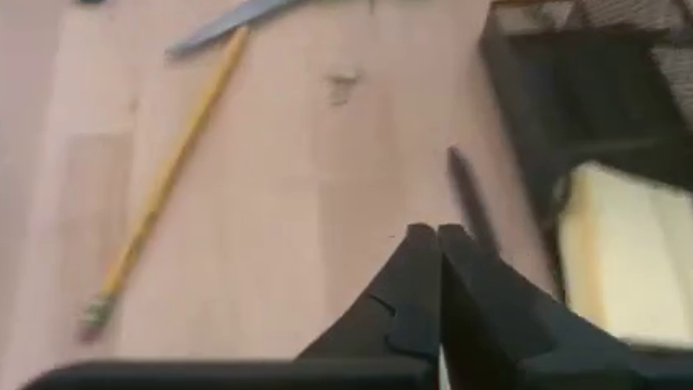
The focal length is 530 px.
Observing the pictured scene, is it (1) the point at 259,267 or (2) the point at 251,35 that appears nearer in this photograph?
(1) the point at 259,267

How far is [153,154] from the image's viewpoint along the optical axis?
0.926ft

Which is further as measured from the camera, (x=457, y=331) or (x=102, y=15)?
(x=102, y=15)

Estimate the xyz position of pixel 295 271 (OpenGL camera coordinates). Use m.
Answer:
(-0.023, -0.035, -0.255)

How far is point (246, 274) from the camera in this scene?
25.5 centimetres

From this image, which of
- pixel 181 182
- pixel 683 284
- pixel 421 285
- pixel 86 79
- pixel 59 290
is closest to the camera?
pixel 421 285

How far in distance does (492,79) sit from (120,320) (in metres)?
0.22

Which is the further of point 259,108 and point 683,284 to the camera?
point 259,108

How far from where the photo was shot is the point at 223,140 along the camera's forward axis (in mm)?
286

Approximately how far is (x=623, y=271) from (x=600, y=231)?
0.060ft

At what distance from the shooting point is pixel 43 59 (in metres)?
0.31

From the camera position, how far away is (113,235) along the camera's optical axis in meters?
0.26

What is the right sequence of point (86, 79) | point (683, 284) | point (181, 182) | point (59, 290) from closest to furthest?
point (683, 284)
point (59, 290)
point (181, 182)
point (86, 79)

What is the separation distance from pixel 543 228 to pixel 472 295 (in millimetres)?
194

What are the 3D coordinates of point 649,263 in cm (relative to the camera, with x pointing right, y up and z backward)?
(13.1, -3.0, -22.0)

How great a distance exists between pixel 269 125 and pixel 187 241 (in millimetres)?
74

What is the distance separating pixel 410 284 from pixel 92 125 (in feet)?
0.86

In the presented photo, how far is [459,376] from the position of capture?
0.09 meters

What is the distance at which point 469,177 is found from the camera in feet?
0.89

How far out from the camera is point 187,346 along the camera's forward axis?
242 mm

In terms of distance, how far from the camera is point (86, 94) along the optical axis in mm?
299

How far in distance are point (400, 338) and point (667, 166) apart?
240mm

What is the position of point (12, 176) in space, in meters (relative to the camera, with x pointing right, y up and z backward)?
(-0.165, 0.010, -0.278)
